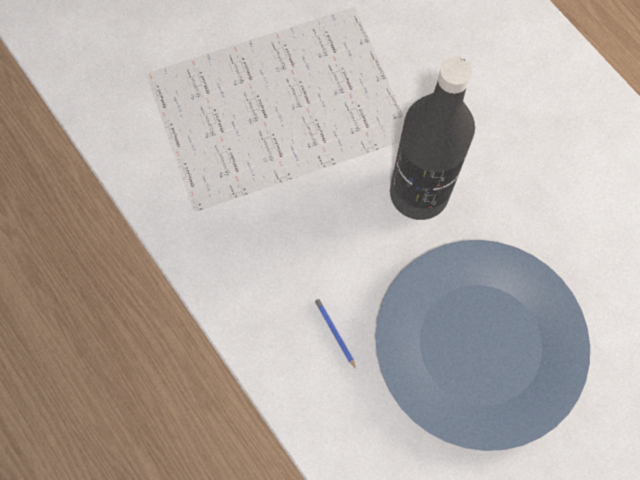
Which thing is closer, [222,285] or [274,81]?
[222,285]

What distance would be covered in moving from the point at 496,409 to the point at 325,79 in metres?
0.476

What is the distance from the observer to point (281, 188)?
3.660 feet

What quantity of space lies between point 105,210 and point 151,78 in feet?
2.476

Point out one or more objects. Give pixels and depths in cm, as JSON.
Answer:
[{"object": "bottle", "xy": [433, 144], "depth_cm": 91.5}]

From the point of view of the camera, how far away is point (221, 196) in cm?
111.1

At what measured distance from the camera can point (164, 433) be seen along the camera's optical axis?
5.630ft

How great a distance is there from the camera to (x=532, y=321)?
3.468ft

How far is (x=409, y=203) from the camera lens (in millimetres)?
1062

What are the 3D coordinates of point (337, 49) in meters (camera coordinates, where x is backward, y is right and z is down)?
(-1.182, 0.023, -0.255)

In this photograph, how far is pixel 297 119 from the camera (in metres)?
1.147

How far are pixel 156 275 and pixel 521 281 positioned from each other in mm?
952

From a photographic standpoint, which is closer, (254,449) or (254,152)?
(254,152)

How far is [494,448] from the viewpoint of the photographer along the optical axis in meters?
0.994

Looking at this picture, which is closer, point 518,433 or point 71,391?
point 518,433

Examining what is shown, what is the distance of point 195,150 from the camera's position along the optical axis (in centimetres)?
113.2

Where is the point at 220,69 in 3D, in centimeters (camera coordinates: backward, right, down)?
(-117.1, -13.2, -22.6)

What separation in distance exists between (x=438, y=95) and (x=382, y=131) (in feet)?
0.931
